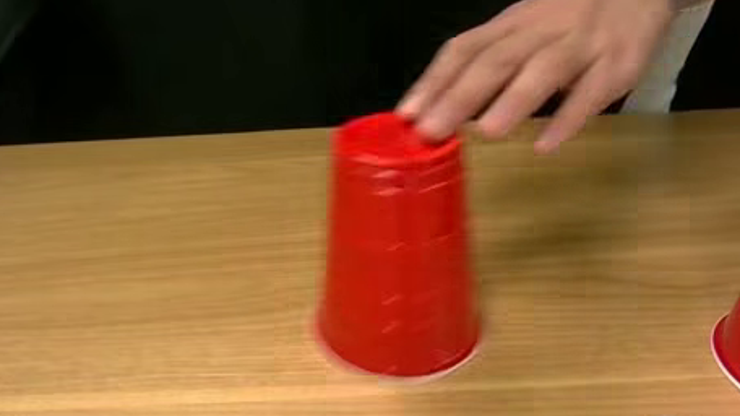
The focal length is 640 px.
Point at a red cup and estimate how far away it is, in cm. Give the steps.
Pixel: (396, 311)
Edge pixels: (398, 117), (398, 376)
Size in the image = 376 - 117 = 259 px
Physical size ~ 12.9 cm
Distance = focal length * physical size / size in the image = 640 * 12.9 / 259 = 31.9 cm
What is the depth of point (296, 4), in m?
0.613
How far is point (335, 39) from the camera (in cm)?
62.8
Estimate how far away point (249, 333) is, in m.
0.362
